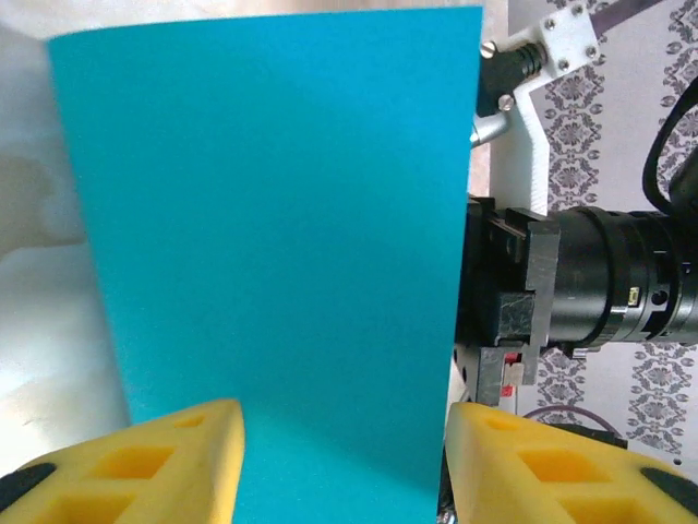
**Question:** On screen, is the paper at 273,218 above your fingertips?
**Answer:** Yes

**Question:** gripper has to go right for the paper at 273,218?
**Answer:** No

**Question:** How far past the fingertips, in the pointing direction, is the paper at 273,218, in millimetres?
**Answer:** 15 millimetres

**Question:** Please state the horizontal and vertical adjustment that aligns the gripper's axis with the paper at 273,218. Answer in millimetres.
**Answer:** 15 millimetres to the left / 41 millimetres up

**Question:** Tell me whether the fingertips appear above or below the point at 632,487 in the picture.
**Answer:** Above

